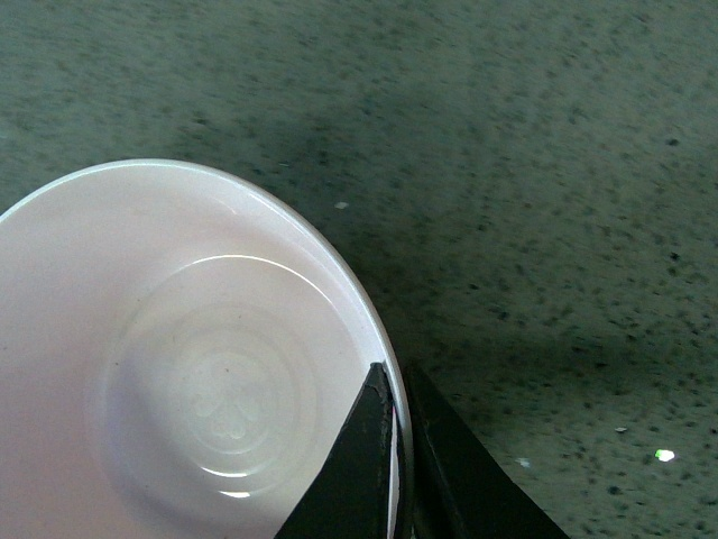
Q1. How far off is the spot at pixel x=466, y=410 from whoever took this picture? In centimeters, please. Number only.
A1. 12.8

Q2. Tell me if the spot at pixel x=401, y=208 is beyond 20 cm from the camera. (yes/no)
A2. No.

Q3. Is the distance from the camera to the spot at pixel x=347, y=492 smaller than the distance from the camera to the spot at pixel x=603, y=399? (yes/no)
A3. Yes.

